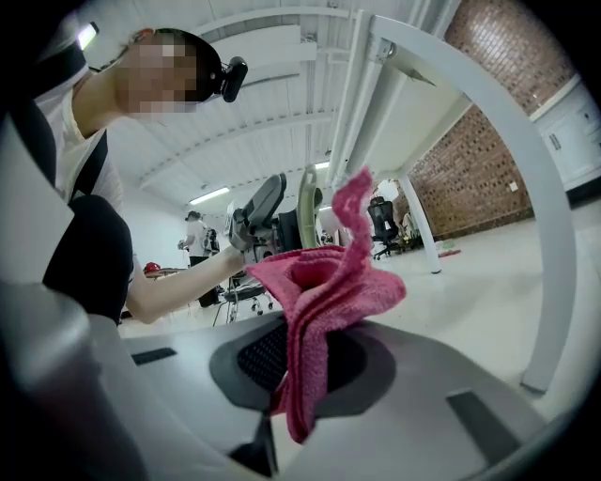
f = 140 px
<question>What's the camera's distance to the surface at (409, 155)?</question>
<answer>approximately 0.64 m</answer>
<question>What's the camera's distance to the surface at (298, 133)?</question>
<answer>approximately 2.55 m</answer>
<question>What's the camera's distance to the surface at (397, 195)?</question>
<answer>approximately 2.30 m</answer>
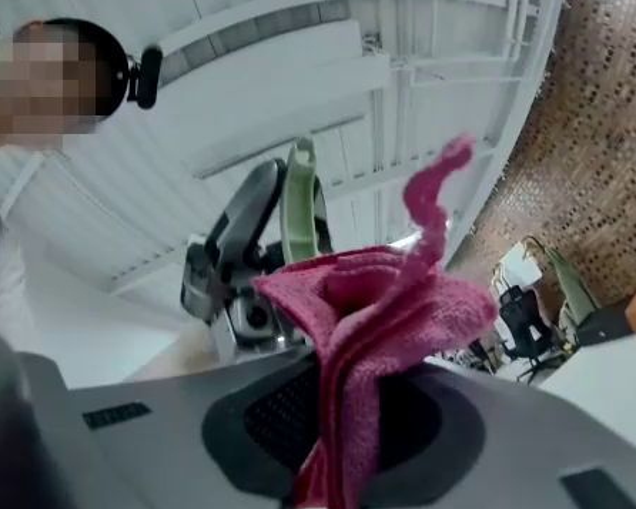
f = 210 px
<question>What's the camera's distance to the surface at (509, 158)?</question>
<answer>approximately 1.89 m</answer>
<question>What's the camera's distance to the surface at (177, 227)?</question>
<answer>approximately 2.22 m</answer>
<question>What's the camera's distance to the surface at (519, 312)?</question>
<answer>approximately 1.68 m</answer>
